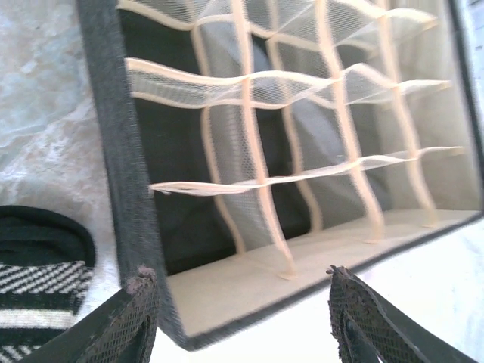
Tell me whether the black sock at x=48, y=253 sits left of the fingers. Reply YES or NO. YES
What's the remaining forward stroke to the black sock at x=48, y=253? roughly 2.4 inches
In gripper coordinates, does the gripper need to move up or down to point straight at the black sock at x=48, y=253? down
